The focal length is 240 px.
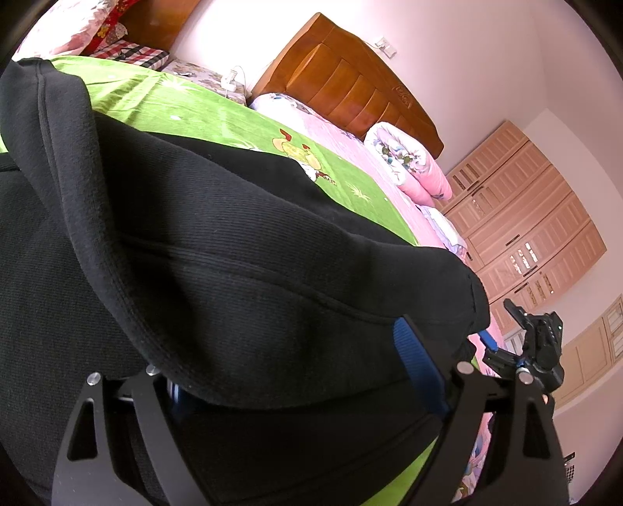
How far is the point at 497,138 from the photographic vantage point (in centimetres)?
215.1

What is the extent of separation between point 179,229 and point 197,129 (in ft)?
0.675

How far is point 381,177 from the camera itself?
120.8 cm

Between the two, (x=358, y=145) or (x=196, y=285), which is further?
(x=358, y=145)

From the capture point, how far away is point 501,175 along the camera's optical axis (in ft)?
7.115

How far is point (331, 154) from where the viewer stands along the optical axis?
48.3 cm

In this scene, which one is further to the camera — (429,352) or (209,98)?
(209,98)

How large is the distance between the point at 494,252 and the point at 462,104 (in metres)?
1.716

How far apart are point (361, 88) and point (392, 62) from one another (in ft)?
1.322

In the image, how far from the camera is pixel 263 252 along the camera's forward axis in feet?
0.306

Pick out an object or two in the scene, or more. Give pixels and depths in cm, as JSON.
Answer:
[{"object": "green blanket", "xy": [203, 113], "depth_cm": 24.7}, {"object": "wooden headboard", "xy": [350, 93], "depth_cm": 127.6}]

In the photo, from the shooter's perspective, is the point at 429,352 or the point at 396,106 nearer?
the point at 429,352

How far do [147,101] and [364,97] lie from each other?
155.1 cm

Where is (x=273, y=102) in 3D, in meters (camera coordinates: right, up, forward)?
(-0.178, 0.750, 0.987)

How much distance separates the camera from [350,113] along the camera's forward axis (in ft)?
4.593

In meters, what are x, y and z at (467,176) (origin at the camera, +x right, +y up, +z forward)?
(2.027, 1.050, 2.498)

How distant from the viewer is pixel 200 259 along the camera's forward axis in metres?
0.080

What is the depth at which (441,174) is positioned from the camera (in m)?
1.458
